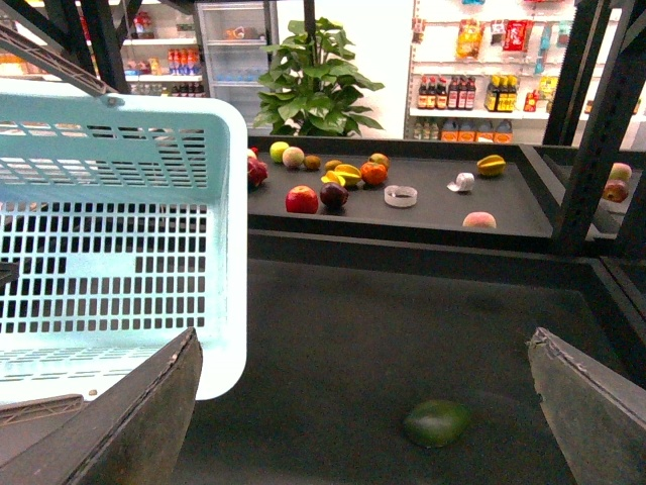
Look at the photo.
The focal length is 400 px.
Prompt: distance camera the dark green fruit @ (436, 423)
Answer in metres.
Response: ~0.517 metres

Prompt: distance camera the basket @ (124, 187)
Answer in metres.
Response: ~0.489 metres

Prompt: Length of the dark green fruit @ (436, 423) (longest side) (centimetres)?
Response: ~8.5 centimetres

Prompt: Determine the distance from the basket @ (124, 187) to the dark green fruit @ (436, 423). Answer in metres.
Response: ~0.493 metres

